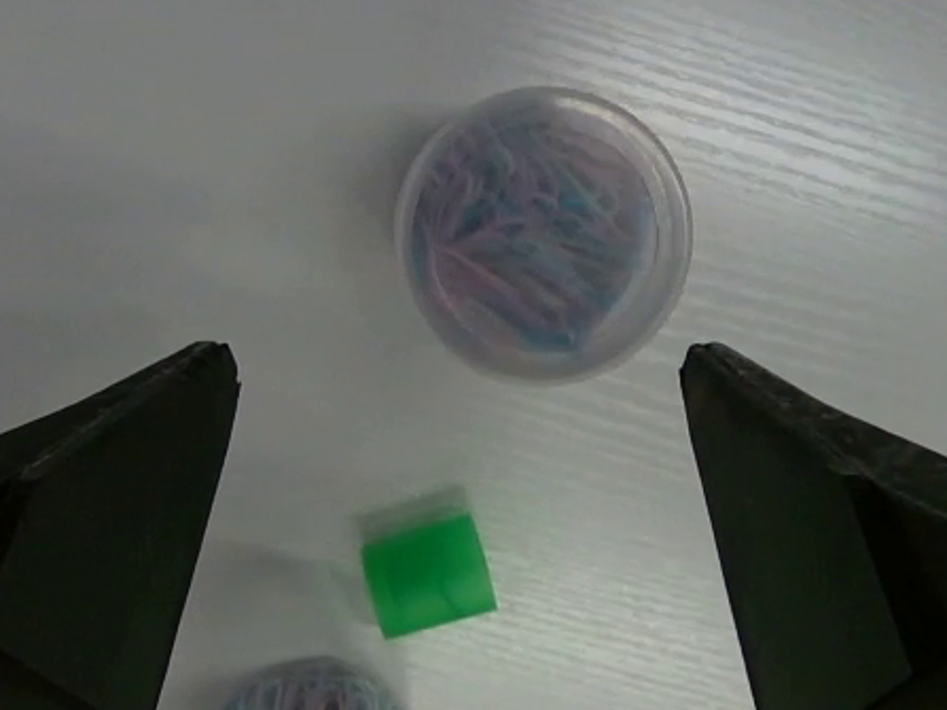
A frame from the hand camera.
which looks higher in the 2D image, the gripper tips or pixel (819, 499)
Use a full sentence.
In the 2D image, the gripper tips appear higher than pixel (819, 499).
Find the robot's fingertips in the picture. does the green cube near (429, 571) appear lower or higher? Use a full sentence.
In the picture, the green cube near (429, 571) appears lower than the robot's fingertips.
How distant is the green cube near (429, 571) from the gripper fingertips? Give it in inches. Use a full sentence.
The green cube near (429, 571) sits 3.5 in from the gripper's fingertips.
